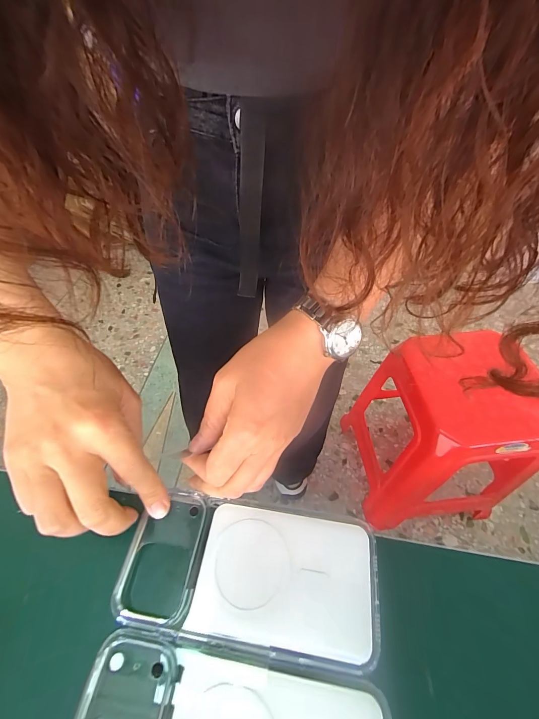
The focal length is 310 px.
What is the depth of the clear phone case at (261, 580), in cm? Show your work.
Edges: (119, 573), (379, 618)
Physical span ≈ 17.8 cm
Span in pixels = √((379 - 119)² + (618 - 573)²) = 264 px
Depth = focal length × physical span / span in pixels = 310 × 17.8 / 264 = 20.9 cm
